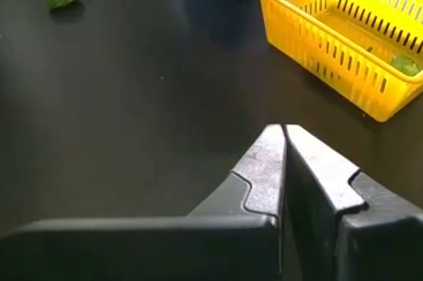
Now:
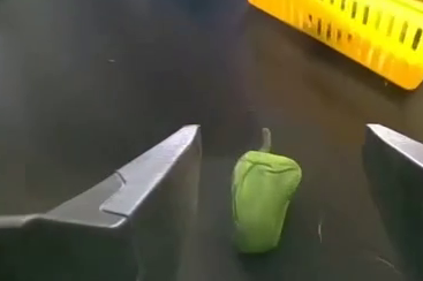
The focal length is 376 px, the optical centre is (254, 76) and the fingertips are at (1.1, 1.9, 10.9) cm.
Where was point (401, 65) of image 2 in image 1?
[374, 103]
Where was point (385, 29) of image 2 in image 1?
[362, 75]
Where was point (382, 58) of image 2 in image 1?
[360, 96]
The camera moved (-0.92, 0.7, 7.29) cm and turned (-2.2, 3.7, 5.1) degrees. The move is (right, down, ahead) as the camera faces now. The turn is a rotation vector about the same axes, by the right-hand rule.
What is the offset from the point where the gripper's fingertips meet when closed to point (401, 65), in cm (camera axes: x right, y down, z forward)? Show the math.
Match in image 1: (374, 103)
Lens distortion: small
Without the rotation = (374, 103) rotated by (2.2, -3.7, -5.1) degrees = (349, 79)
Disparity in x = 349 − 401 = -52 px
Pixels from centre = 349 − 254 = 95 px
Depth = (focal length × move right − pixels from centre × move ahead) / disparity = (376 × (-0.92) − 95 × 7.29) / (-52) = (-345.92 − 692.55) / (-52) = -1038.47 / (-52) = 20.0 cm
Right of the camera = (x − centre x) × depth / focal length = (401 − 254) × 20.0 / 376 = 7.8 cm
Down from the camera = (y − centre y) × depth / focal length = (65 − 76) × 20.0 / 376 = -0.6 cm
From the fingertips = (right, down, depth) − fingertips = (7.8, -0.6, 20.0) − (1.1, 1.9, 10.9) = (6.7, -2.5, 9.1) cm
Is that point where the fingertips would close? no
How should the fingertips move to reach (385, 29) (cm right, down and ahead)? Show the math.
Match in image 1: (362, 75)
Lens distortion: small
Without the rotation = (362, 75) rotated by (2.2, -3.7, -5.1) degrees = (335, 52)
Disparity in x = 335 − 385 = -50 px
Pixels from centre = 335 − 254 = 81 px
Depth = (focal length × move right − pixels from centre × move ahead) / disparity = (376 × (-0.92) − 81 × 7.29) / (-50) = (-345.92 − 590.49) / (-50) = -936.41 / (-50) = 18.7 cm
Right of the camera = (x − centre x) × depth / focal length = (385 − 254) × 18.7 / 376 = 6.5 cm
Down from the camera = (y − centre y) × depth / focal length = (29 − 76) × 18.7 / 376 = -2.3 cm
From the fingertips = (right, down, depth) − fingertips = (6.5, -2.3, 18.7) − (1.1, 1.9, 10.9) = (5.4, -4.2, 7.8) cm
Is that point where the fingertips would close? no
